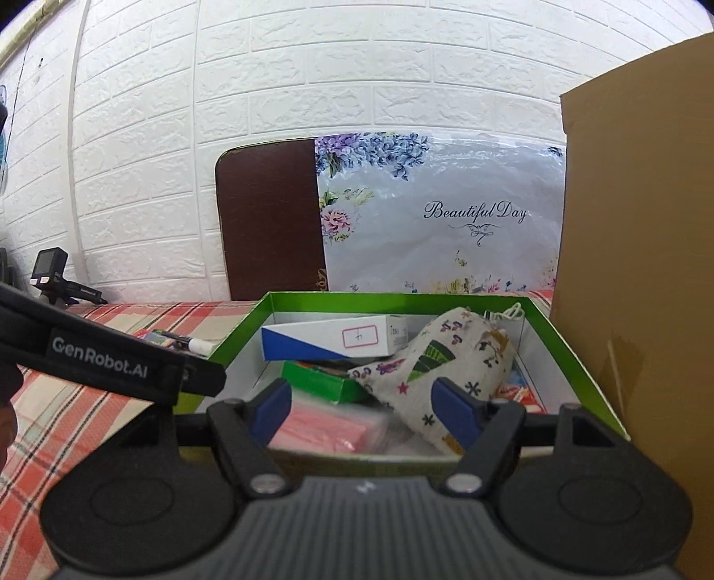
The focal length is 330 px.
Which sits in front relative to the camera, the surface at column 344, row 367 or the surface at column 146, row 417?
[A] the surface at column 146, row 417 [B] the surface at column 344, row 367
A
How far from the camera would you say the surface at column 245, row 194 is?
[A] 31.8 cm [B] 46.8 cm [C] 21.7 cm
B
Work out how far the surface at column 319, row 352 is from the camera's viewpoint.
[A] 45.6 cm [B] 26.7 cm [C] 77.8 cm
B
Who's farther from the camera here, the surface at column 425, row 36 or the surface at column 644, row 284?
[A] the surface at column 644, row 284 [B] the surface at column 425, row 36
B
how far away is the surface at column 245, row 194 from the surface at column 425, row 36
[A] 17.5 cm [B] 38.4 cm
B
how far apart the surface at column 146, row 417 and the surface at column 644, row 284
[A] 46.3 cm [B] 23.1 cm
B
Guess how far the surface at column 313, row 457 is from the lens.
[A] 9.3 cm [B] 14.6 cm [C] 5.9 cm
B
